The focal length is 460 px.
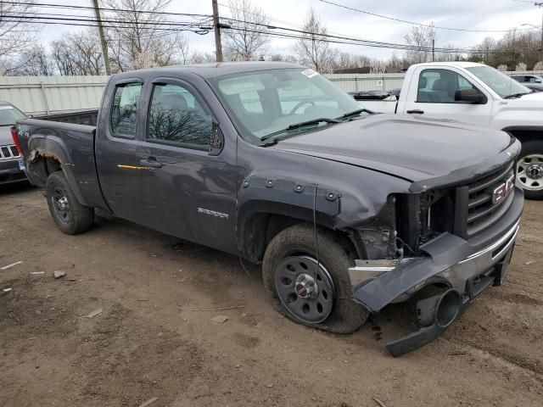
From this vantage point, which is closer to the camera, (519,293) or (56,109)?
(519,293)

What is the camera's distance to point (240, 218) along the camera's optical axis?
11.5 feet

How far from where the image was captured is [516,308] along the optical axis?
3490mm

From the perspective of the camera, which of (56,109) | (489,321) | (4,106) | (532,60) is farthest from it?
(532,60)

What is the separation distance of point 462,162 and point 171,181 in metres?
2.33

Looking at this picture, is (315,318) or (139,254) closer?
(315,318)

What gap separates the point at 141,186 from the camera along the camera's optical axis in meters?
4.37

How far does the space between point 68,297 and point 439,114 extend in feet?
17.7

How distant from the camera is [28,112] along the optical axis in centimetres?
1476

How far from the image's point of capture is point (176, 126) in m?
4.05

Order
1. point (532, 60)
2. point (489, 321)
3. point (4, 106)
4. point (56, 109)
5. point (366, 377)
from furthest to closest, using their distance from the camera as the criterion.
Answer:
point (532, 60) → point (56, 109) → point (4, 106) → point (489, 321) → point (366, 377)

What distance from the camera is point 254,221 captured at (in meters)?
3.54

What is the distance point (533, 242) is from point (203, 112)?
3616mm

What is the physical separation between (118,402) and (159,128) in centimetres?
234

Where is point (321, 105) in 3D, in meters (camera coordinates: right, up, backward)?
(0.45, 0.89, -4.22)

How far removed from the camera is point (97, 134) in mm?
4809

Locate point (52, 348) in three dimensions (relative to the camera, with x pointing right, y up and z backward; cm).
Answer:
(-162, -107, -343)

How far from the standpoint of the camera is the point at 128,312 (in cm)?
391

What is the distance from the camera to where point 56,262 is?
5172mm

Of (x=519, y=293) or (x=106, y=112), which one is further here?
(x=106, y=112)

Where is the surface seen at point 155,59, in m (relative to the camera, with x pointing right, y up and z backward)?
(-7.91, 9.82, -31.75)

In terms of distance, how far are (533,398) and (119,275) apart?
3.70m

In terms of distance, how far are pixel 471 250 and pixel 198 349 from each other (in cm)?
194
